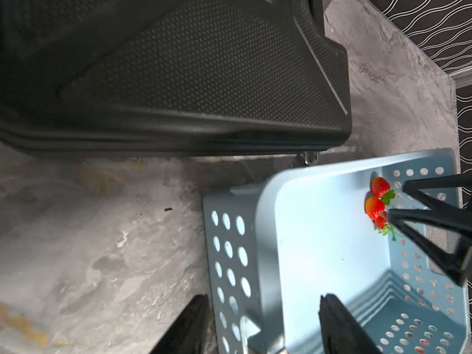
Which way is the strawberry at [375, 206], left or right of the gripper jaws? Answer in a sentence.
The strawberry at [375, 206] is positioned to the gripper's right.
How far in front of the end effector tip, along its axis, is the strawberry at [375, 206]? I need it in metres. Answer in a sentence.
To be level with the strawberry at [375, 206], the gripper must still advance 0.185m.
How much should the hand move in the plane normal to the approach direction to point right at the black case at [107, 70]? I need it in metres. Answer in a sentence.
The alignment correction needed for the black case at [107, 70] in the tool frame is 0.052m left and 0.085m up.
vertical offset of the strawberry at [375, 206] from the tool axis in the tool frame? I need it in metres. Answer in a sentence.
The up/down move of the end effector in its own frame that lines it up with the strawberry at [375, 206] is 0.070m down.
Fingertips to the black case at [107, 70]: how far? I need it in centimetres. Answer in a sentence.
The gap from the gripper tips to the black case at [107, 70] is around 10.1cm.
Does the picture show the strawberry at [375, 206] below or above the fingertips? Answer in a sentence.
In the picture, the strawberry at [375, 206] is above the fingertips.
